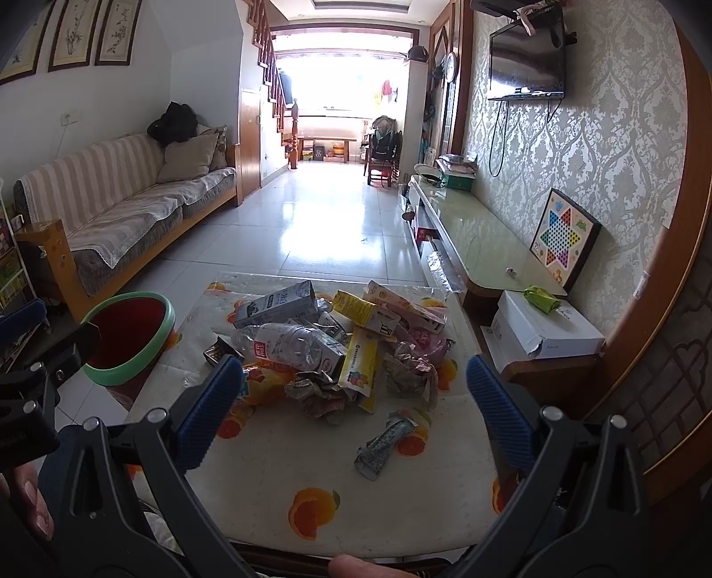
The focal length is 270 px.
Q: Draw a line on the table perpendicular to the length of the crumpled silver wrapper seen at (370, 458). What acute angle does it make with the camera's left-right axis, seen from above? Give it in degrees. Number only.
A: 33
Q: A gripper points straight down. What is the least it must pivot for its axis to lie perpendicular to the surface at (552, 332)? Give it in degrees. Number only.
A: 6
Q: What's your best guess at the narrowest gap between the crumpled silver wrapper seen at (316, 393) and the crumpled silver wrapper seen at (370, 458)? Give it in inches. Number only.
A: 2.0
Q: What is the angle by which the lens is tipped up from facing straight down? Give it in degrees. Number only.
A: 56
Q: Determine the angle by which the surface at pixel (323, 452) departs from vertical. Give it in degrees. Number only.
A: 90
